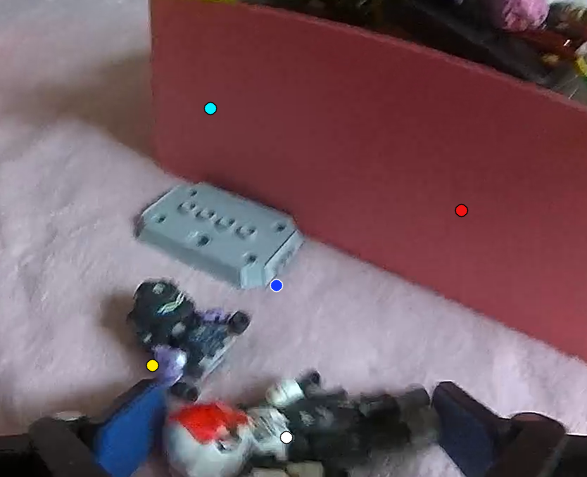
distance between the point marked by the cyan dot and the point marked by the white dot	6 inches.
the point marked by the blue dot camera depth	8 inches.
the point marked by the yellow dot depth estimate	7 inches.
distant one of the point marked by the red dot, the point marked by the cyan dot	The point marked by the cyan dot.
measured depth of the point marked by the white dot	5 inches.
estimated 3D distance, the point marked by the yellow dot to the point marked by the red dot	5 inches.
